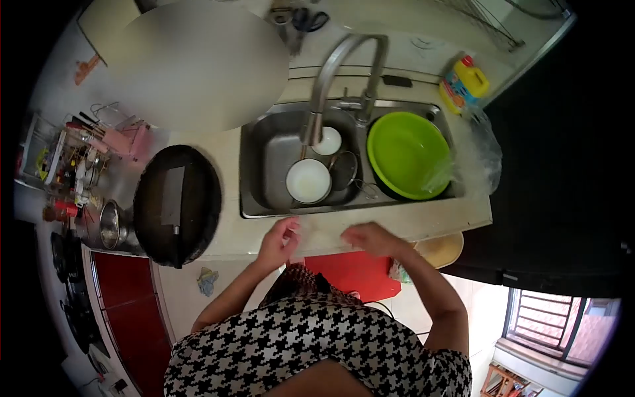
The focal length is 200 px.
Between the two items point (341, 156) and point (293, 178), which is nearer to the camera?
point (293, 178)

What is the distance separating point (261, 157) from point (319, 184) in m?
0.223

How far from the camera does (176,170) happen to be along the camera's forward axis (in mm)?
497

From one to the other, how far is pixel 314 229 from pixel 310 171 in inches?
8.23

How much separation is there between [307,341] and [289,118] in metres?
0.687

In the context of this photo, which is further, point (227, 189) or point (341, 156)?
point (341, 156)

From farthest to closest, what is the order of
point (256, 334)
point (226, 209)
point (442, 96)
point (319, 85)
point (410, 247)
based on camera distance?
point (442, 96)
point (226, 209)
point (410, 247)
point (319, 85)
point (256, 334)

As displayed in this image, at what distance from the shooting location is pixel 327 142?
0.705 m

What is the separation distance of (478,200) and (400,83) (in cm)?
50.6

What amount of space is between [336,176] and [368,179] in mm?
163

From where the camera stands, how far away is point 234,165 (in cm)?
54.9

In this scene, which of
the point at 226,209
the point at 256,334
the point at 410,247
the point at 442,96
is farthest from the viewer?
the point at 442,96

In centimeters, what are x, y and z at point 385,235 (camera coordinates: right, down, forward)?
(12.3, 6.8, 39.0)

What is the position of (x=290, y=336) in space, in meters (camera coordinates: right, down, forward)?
(-0.042, 0.167, 0.209)

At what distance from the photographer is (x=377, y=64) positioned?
0.368 meters

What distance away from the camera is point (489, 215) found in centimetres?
55.3

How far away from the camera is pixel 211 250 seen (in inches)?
19.83

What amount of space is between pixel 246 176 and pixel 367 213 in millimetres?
376

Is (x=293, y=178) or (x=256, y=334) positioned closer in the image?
(x=256, y=334)

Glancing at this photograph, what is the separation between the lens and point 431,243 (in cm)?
73.4

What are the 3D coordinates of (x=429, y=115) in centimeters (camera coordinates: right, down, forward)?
(40.3, -32.9, 65.2)

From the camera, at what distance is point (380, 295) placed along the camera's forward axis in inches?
48.05

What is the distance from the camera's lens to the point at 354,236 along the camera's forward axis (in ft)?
1.402
